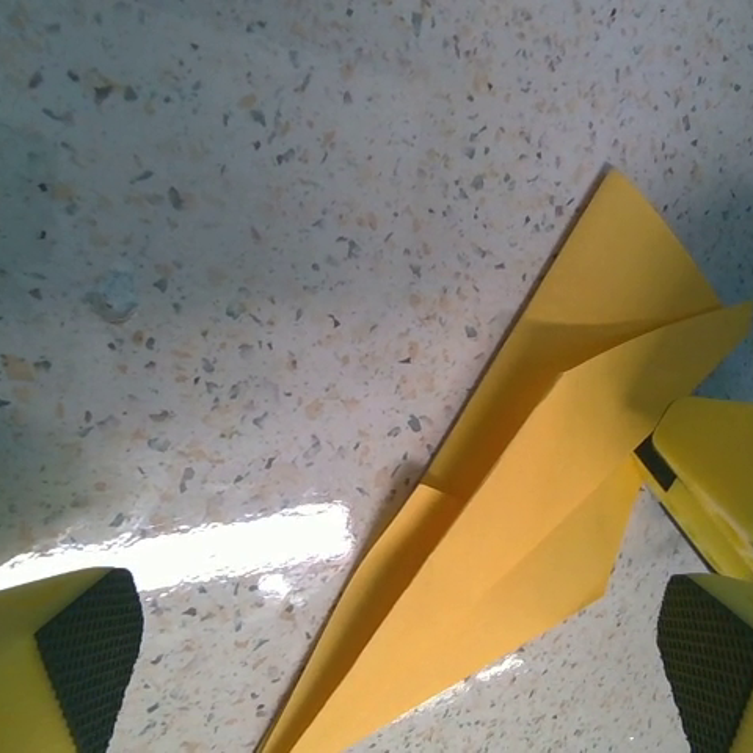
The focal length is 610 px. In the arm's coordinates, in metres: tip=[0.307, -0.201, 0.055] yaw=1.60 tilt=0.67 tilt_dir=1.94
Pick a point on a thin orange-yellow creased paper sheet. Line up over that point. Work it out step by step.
Thin orange-yellow creased paper sheet: at (504, 542)
Spot straight below the gripper: (271, 492)
Error right in the image ~ 0.064 m
Error up in the image ~ -0.030 m
Image right, in the arm's axes = (cos(yaw), sin(yaw)) = (cos(1.60), sin(1.60)) = (-0.029, 1.000)
Image up, in the arm's axes = (-sin(yaw), cos(yaw)) = (-1.000, -0.029)
Move = error right * image right + error up * image up = 0.064 * (-0.029, 1.000) + (-0.030) * (-1.000, -0.029) = (0.028, 0.065) m
Target = tip + move = (0.307, -0.201) + (0.028, 0.065) = (0.335, -0.136) m
Distance to move = sqrt(0.028**2 + 0.065**2) = 0.071 m
Already lined up (within 0.02 m)? 0.071 >= 0.02, so no
